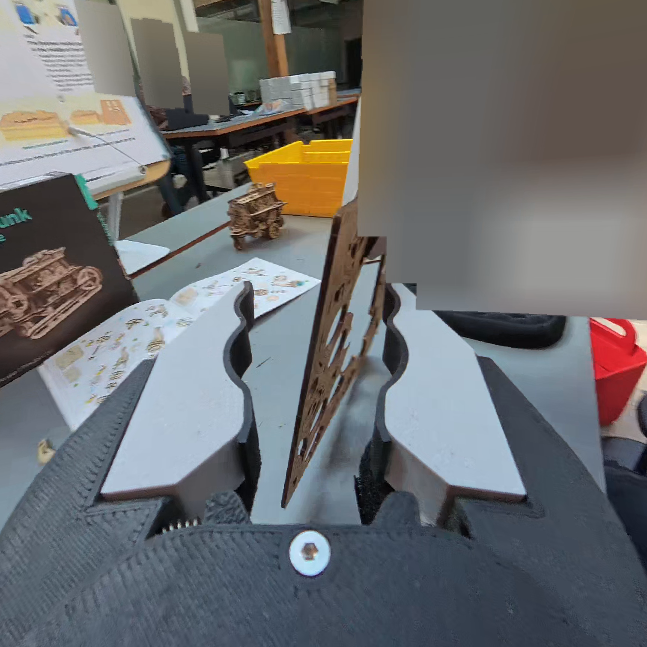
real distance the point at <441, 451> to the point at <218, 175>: 517.6 cm
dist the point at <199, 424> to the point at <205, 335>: 3.2 cm
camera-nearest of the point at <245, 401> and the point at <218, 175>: The point at <245, 401>
